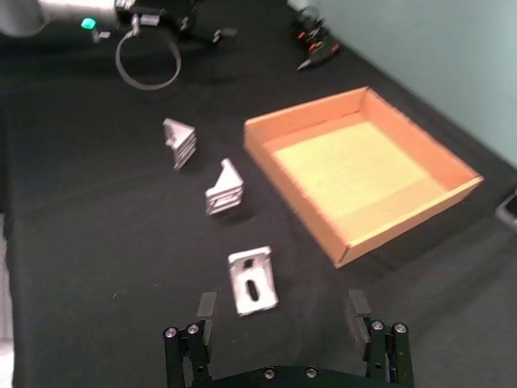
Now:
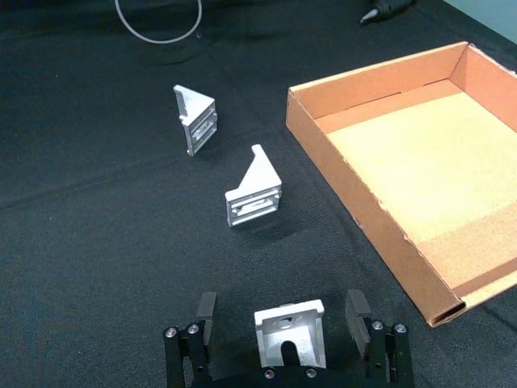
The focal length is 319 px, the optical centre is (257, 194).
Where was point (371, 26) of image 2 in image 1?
[306, 71]
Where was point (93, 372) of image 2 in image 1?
[126, 306]
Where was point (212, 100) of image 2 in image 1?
[193, 129]
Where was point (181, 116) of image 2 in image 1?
[170, 142]
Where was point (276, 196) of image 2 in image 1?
[240, 192]
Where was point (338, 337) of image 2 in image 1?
[282, 276]
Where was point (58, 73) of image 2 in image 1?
[66, 108]
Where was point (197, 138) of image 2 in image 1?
[182, 157]
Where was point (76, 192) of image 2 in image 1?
[96, 196]
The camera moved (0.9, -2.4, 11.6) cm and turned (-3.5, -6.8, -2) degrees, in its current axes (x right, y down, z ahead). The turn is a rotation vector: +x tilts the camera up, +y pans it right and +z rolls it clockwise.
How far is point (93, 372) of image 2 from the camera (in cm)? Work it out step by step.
Match in image 1: (126, 306)
Lens distortion: small
With the camera's turn undone = (126, 306) rotated by (3.5, 6.8, 2) degrees = (167, 277)
Disparity in y = 277 - 372 = -95 px
Pixels from centre = 277 - 194 = 83 px
Depth = (focal length × move down - pixels from centre × move ahead) / disparity = (319 × (-2.4) - 83 × 11.6) / (-95) = (-765.6 - 962.8) / (-95) = -1728.4 / (-95) = 18.2 cm
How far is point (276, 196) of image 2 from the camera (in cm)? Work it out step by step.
Match in image 1: (240, 192)
Lens distortion: small
With the camera's turn undone = (240, 192) rotated by (3.5, 6.8, 2) degrees = (278, 173)
Disparity in y = 173 - 196 = -23 px
Pixels from centre = 173 - 194 = -21 px
Depth = (focal length × move down - pixels from centre × move ahead) / disparity = (319 × (-2.4) - (-21) × 11.6) / (-23) = (-765.6 - (-243.6)) / (-23) = -522 / (-23) = 22.7 cm
